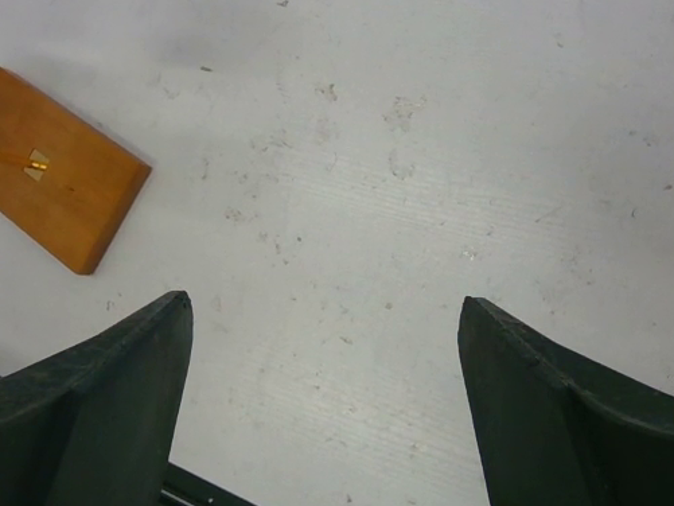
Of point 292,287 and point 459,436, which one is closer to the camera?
point 459,436

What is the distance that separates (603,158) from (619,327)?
0.404 feet

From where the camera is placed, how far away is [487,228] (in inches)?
17.63

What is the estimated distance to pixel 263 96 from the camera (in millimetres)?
513

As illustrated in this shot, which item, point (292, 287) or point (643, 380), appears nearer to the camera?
point (643, 380)

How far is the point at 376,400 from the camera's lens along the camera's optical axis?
46.7cm

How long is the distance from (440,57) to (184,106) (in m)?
0.237

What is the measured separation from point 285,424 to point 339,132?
0.811ft

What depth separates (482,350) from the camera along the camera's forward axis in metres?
0.126

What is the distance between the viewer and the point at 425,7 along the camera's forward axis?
0.472 metres

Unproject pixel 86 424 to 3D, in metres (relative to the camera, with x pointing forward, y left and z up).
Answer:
(0.086, 0.037, -0.025)

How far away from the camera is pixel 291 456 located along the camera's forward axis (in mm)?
485

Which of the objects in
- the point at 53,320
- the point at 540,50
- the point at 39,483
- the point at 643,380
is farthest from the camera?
the point at 53,320

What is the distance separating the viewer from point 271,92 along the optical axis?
1.675ft

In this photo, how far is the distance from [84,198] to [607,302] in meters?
0.456

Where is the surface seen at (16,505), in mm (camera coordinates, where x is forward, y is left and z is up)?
(68, 37, -29)

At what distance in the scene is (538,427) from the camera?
0.094 m

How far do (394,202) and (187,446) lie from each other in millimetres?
278

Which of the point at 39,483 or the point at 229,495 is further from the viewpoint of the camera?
the point at 229,495

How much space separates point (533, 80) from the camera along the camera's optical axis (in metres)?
0.443

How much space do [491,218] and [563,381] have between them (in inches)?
14.62

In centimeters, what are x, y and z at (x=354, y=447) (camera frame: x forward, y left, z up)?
(47.0, -1.4, -15.4)

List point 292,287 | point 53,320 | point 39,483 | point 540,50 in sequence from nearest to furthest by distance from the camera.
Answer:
point 39,483, point 540,50, point 292,287, point 53,320
